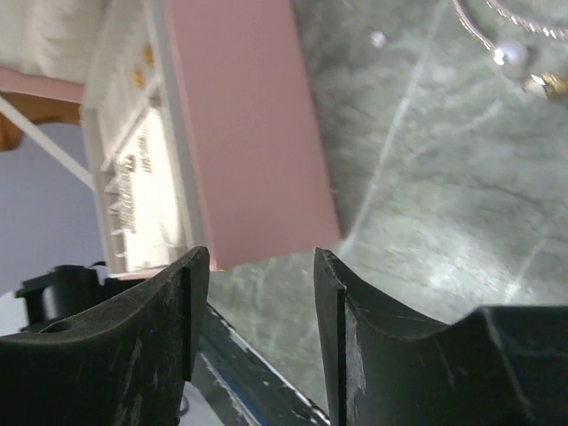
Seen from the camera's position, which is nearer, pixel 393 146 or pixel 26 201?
pixel 393 146

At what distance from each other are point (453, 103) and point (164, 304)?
5.16 inches

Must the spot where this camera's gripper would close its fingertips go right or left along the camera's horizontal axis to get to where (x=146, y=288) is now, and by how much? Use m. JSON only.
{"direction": "left", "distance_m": 0.029}

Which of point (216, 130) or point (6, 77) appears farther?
point (6, 77)

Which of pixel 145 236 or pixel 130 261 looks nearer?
pixel 145 236

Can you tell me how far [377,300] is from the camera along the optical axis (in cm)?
9.2

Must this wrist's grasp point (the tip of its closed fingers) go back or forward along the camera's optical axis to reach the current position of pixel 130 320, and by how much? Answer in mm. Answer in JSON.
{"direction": "back", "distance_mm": 69}

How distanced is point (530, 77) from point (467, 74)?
28mm

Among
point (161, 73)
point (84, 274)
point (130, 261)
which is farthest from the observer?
point (84, 274)

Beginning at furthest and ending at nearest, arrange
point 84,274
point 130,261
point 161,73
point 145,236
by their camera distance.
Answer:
1. point 84,274
2. point 130,261
3. point 145,236
4. point 161,73

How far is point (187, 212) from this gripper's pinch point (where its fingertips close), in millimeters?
44

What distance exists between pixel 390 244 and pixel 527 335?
15.8 cm

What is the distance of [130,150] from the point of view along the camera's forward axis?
10.70 inches

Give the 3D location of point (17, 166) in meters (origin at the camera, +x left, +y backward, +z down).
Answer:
(0.452, -0.637, -0.079)

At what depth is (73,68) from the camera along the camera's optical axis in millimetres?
327

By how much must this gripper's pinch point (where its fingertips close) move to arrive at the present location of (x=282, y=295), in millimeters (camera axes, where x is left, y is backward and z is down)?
(-8, -125, 40)

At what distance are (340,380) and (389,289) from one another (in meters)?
0.111

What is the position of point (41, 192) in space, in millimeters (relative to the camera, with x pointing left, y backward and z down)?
(428, -666, -37)

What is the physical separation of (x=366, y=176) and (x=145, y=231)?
0.150 meters

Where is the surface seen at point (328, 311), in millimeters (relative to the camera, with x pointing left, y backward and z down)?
(-12, -100, 25)

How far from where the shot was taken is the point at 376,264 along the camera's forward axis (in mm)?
198

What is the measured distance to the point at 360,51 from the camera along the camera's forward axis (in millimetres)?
187

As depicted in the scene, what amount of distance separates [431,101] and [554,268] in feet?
0.254

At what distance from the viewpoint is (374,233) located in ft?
0.642

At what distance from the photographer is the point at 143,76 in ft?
0.823

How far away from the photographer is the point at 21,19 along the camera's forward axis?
0.890 ft

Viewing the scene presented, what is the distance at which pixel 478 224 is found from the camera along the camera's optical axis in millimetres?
151
